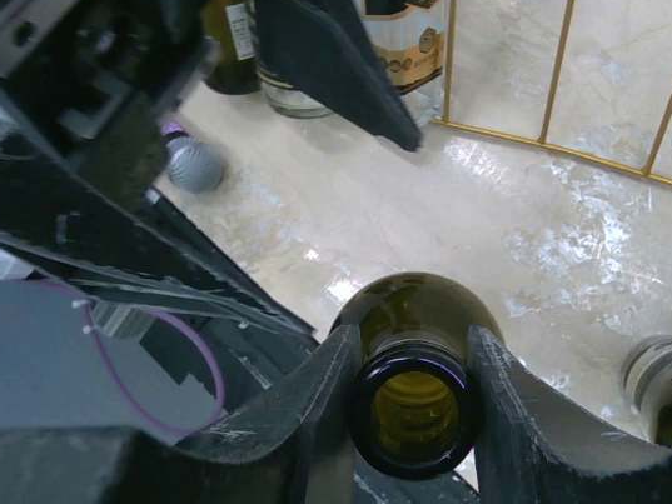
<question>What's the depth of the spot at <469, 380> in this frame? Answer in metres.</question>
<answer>Close to 0.118 metres.</answer>
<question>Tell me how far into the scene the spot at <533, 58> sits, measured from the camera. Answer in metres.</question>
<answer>About 0.452 metres.</answer>
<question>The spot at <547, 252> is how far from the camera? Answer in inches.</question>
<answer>The spot at <547, 252> sits about 17.1 inches away.</answer>
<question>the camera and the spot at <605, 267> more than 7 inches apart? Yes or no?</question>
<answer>yes</answer>
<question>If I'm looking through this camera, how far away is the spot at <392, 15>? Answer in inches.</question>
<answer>It's about 15.0 inches away.</answer>
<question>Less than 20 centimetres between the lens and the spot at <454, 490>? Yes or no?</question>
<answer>no</answer>
